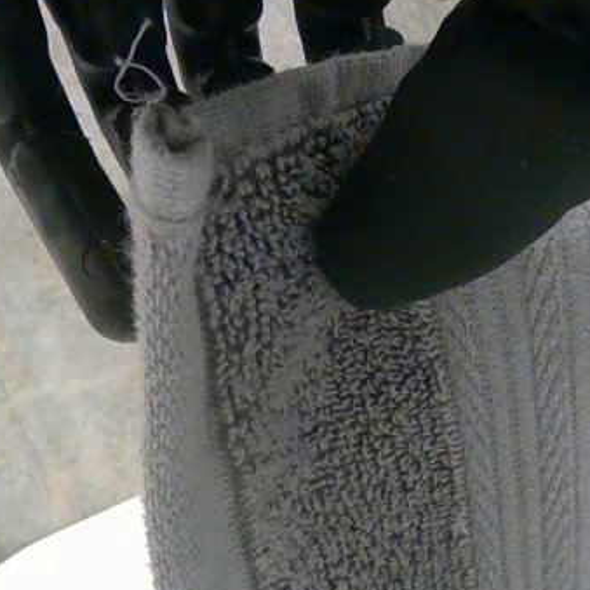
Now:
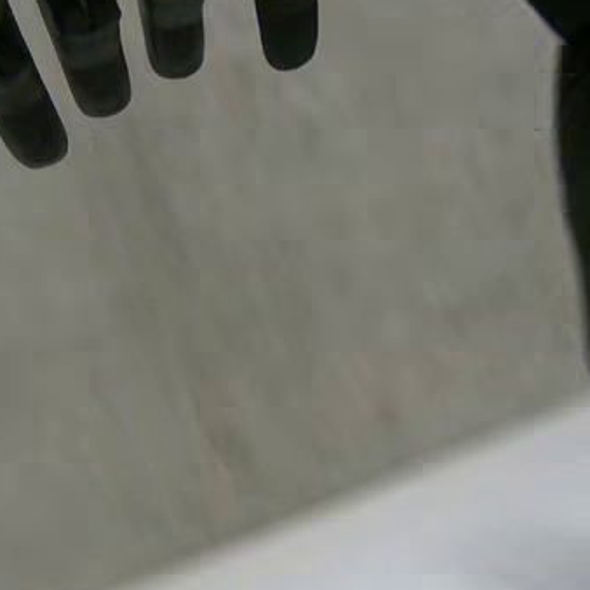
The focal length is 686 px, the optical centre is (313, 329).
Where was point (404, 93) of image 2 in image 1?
out of view
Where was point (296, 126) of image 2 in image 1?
out of view
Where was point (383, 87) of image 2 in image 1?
out of view
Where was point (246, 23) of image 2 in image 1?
out of view
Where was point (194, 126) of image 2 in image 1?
out of view
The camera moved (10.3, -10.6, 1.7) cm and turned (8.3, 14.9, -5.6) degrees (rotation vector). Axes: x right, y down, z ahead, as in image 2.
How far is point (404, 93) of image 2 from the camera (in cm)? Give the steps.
Same point in image 1: out of view, so can't triangulate
Depth by eye ~ 76.2 cm
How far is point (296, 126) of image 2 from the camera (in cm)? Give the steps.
Same point in image 1: out of view, so can't triangulate
Depth by eye ~ 71.5 cm
